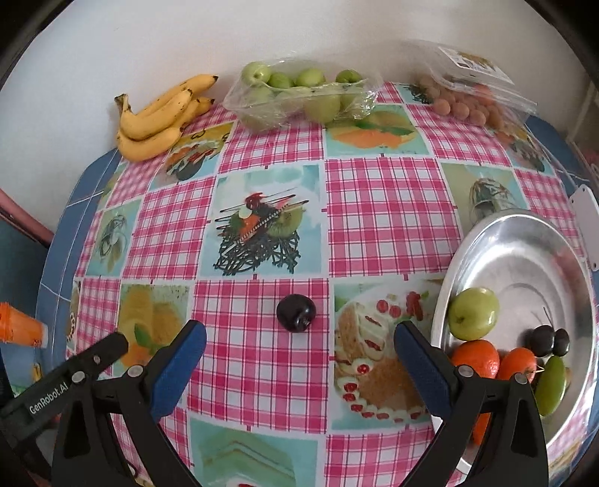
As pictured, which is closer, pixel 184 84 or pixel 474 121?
pixel 474 121

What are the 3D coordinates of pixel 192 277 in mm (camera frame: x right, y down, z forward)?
(-100, 19, 200)

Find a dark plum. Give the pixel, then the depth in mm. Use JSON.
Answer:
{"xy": [295, 312], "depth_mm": 152}

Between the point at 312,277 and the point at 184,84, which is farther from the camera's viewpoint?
the point at 184,84

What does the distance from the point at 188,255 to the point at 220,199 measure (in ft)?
0.219

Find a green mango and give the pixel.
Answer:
(550, 380)

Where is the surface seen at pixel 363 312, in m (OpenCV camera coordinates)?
(0.048, 0.041, 0.162)

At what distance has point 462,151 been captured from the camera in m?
0.193

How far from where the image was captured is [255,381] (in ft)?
0.514

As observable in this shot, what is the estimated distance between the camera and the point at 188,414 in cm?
15.1

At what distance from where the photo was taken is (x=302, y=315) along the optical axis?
0.151 m

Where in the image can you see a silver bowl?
(524, 254)

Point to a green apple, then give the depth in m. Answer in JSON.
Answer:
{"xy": [473, 312], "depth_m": 0.112}

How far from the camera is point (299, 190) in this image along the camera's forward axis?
0.694 ft

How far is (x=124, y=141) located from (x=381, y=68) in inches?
17.92

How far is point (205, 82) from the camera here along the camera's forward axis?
262 millimetres

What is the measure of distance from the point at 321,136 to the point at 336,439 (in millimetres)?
290

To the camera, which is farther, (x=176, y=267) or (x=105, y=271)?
(x=105, y=271)

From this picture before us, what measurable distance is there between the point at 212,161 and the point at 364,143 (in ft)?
0.590

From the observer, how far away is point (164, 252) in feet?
0.718

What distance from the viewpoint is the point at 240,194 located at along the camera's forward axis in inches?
8.82
